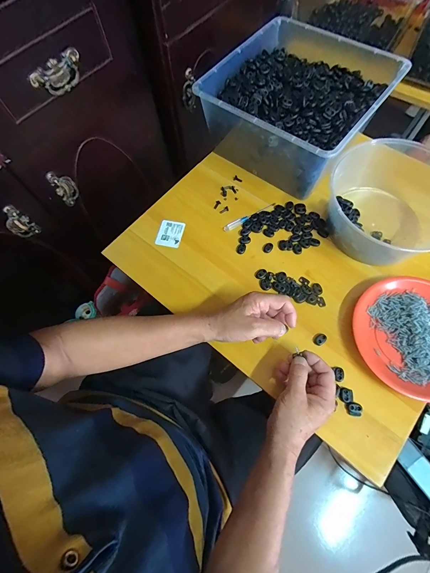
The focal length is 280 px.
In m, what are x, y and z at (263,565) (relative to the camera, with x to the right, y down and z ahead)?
(0.053, 0.307, 0.304)

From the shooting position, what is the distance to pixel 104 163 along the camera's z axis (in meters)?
0.61

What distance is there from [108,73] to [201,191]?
0.865 feet

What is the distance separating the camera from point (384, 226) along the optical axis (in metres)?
0.55

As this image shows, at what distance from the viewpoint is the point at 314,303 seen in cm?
48.5

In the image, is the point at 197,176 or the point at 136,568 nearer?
the point at 136,568

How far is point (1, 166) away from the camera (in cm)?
45.7

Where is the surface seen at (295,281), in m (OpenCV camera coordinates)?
(0.147, -0.009, 0.504)

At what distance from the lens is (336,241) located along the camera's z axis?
0.52 m

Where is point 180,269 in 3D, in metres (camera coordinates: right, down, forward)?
(-0.066, -0.032, 0.524)

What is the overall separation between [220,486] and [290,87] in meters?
0.75

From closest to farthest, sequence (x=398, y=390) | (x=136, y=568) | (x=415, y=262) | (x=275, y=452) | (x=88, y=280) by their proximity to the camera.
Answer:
(x=136, y=568) → (x=275, y=452) → (x=398, y=390) → (x=415, y=262) → (x=88, y=280)

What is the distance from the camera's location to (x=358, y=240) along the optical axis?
0.48 metres

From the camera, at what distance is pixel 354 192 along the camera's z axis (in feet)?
1.86

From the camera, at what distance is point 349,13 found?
842mm

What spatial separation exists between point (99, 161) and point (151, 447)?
0.56 meters

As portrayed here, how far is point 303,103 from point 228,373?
76.7 cm

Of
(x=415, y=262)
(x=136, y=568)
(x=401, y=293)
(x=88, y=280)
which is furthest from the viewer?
(x=88, y=280)

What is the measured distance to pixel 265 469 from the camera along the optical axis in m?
0.35

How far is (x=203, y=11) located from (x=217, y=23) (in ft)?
0.21

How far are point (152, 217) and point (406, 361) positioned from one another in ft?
1.72

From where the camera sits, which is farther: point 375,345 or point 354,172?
point 354,172

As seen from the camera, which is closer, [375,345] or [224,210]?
[375,345]
